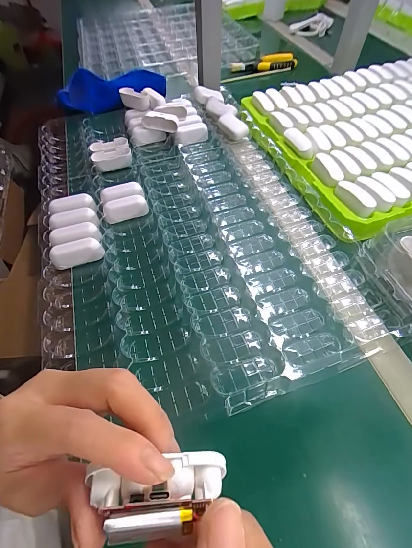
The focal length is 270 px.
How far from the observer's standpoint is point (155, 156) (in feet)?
1.62

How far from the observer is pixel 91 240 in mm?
360

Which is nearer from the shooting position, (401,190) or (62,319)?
(62,319)

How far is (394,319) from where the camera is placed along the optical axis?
30.5 centimetres

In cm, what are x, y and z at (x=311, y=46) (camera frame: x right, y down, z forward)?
(31.5, -68.2, 81.2)

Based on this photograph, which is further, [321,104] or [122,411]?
[321,104]

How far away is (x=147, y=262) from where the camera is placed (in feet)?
1.20

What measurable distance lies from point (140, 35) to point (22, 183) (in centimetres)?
83.5

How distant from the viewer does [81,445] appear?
0.12m

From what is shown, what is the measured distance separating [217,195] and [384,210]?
239 mm

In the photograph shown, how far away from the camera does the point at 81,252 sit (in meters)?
0.35

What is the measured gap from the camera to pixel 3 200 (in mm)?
881

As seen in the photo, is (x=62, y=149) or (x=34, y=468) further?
(x=62, y=149)

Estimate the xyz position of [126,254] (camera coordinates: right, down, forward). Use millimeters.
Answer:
(-108, -27, 373)

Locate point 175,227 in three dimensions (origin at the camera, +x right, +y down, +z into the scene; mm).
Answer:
(-45, -69, 400)

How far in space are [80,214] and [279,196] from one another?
297 mm

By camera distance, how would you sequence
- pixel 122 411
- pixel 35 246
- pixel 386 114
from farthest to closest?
pixel 35 246
pixel 386 114
pixel 122 411

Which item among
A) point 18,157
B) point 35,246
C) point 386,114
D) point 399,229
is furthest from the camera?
point 18,157

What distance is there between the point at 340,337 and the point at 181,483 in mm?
241

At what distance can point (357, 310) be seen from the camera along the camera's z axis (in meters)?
0.32

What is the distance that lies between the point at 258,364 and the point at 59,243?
289 millimetres

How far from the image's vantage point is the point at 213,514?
10.3cm

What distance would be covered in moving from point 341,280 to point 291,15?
1044 millimetres
